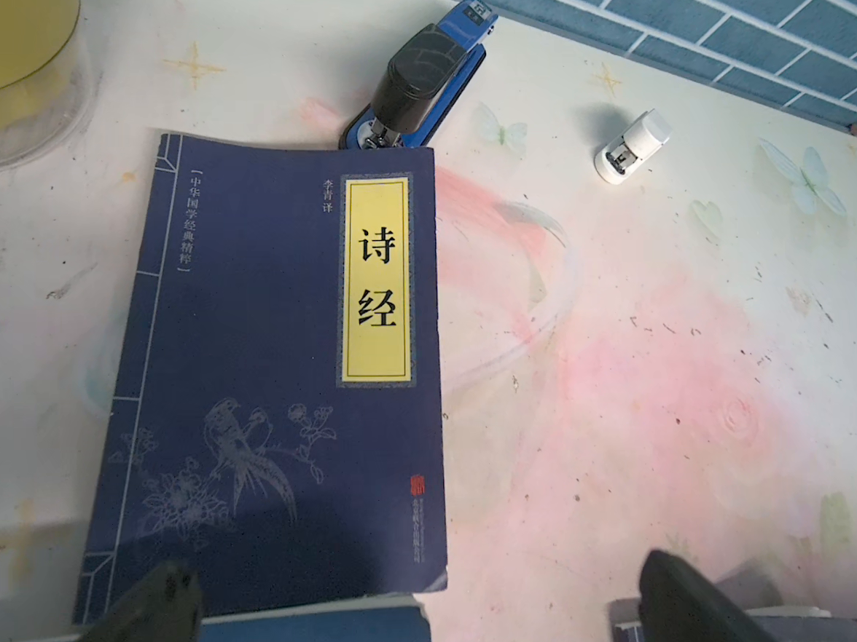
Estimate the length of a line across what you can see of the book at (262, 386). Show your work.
Real span ≈ 12.6 cm
Edges: (117, 378), (440, 396)
Span in the image = √((440 - 117)² + (396 - 378)²) = 324 px
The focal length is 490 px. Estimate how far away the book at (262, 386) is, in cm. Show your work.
Distance from the camera = focal length · real span / span in the image = 490 · 12.6 / 324 = 19.1 cm
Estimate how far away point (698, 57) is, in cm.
48.7
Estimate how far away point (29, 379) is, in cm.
18.2
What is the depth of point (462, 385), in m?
0.248
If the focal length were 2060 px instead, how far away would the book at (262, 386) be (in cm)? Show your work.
Distance from the camera = focal length · real span / span in the image = 2060 · 12.6 / 324 = 80.1 cm
